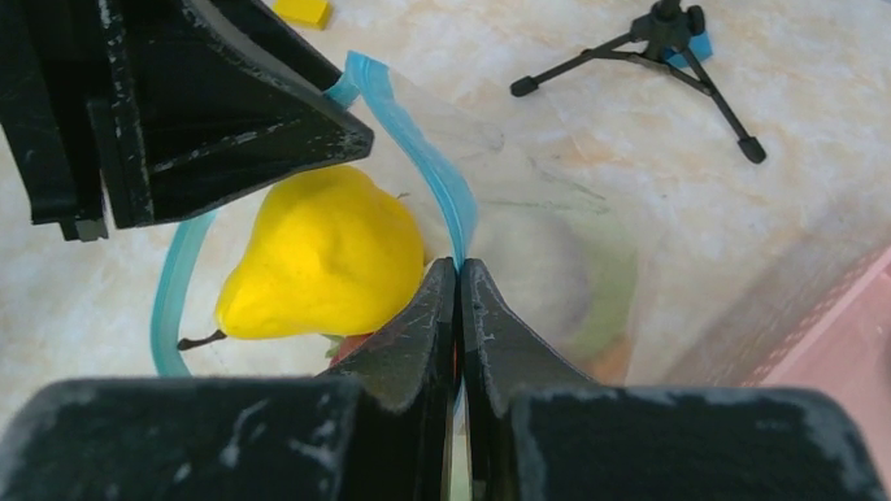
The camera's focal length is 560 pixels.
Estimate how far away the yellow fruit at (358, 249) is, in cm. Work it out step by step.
True size ≈ 7.1 cm
Edges: (245, 253), (423, 247)
Size in pixels = √((423 - 245)² + (253 - 247)²) = 178 px
Depth = focal length × true size / size in pixels = 560 × 7.1 / 178 = 22.3 cm
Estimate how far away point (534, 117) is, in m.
0.46
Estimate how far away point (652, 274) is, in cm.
40.9
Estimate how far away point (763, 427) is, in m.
0.03
